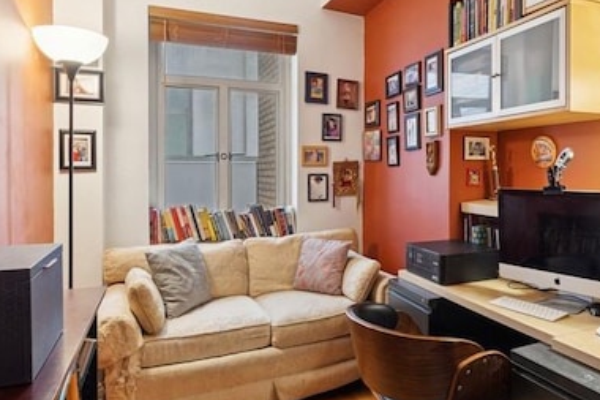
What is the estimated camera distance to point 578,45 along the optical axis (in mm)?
1570

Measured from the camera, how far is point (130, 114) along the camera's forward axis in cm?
326

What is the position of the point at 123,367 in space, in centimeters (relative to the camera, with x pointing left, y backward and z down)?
(81, -237, 78)

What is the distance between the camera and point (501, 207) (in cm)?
192

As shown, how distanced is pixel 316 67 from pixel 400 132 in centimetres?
97

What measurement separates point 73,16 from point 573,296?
10.6 feet

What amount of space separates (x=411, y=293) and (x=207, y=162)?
2037 millimetres

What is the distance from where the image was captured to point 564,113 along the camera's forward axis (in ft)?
5.50

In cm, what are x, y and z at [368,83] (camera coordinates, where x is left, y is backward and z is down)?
(-58, -361, -98)

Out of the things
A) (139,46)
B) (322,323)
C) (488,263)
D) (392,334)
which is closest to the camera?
(392,334)

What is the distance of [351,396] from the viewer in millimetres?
2750

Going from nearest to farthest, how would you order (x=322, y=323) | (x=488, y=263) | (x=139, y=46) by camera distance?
(x=488, y=263), (x=322, y=323), (x=139, y=46)

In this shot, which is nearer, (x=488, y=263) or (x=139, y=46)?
(x=488, y=263)

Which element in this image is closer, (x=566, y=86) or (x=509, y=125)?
(x=566, y=86)

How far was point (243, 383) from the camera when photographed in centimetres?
256

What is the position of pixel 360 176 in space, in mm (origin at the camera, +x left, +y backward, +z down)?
(-528, -3718, -206)

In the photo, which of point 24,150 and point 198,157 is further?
point 198,157

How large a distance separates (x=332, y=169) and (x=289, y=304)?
124 cm

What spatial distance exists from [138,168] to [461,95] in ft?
7.32

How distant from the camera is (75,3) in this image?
297cm

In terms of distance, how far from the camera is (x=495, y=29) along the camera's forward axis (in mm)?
2037

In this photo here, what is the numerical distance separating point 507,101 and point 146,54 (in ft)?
8.14

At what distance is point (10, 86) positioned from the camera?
217 cm
